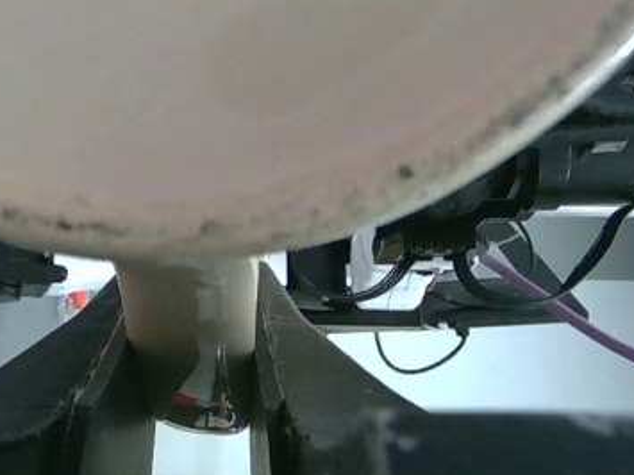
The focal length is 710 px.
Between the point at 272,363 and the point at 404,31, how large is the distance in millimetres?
43

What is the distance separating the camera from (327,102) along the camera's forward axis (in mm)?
72

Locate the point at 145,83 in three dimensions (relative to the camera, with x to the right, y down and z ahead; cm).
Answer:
(-1.7, -1.6, 6.9)

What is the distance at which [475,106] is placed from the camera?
7.1 cm

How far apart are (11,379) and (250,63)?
4.6 centimetres

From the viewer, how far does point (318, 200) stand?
0.229 ft

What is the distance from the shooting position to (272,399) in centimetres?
7.8

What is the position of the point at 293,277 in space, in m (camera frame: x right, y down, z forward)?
(-0.021, 0.033, 0.601)

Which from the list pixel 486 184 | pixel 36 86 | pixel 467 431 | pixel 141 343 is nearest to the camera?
pixel 467 431

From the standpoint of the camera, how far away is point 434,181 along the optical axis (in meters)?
0.072

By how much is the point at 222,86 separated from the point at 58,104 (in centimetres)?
1.7

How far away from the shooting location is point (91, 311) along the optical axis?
0.350 ft

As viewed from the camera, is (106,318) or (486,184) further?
(486,184)

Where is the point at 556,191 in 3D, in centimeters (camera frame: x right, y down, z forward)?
(10.1, -2.0, 31.3)

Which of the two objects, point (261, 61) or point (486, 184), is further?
point (486, 184)

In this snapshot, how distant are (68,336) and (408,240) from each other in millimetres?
279

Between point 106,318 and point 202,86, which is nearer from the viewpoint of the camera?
point 202,86

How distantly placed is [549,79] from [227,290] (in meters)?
0.053

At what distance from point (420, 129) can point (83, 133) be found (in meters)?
0.034

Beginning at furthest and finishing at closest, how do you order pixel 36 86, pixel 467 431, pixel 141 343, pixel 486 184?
pixel 486 184 > pixel 141 343 > pixel 36 86 > pixel 467 431

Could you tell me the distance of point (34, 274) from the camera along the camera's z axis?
0.514 meters

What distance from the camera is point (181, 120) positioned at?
0.229 ft

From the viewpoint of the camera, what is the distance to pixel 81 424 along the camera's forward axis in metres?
0.066
